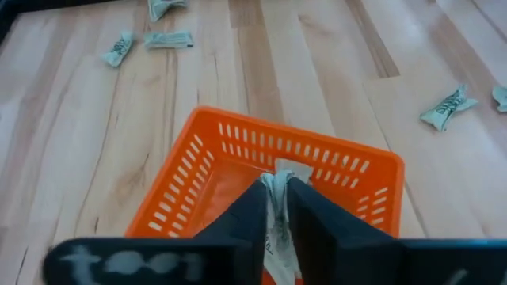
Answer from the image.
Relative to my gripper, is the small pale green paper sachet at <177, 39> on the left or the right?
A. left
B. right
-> A
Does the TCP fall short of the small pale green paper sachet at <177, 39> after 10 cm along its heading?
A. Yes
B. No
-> A
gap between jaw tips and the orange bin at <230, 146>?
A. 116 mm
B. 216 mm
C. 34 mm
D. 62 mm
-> A
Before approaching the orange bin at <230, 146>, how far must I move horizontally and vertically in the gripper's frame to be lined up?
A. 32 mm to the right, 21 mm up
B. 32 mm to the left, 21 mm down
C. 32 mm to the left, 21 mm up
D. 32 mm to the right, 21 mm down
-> B
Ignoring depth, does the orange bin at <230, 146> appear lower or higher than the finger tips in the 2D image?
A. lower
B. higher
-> B
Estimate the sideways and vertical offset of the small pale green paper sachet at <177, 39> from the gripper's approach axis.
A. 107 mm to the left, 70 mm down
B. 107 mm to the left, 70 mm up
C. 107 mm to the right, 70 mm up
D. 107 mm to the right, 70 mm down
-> B
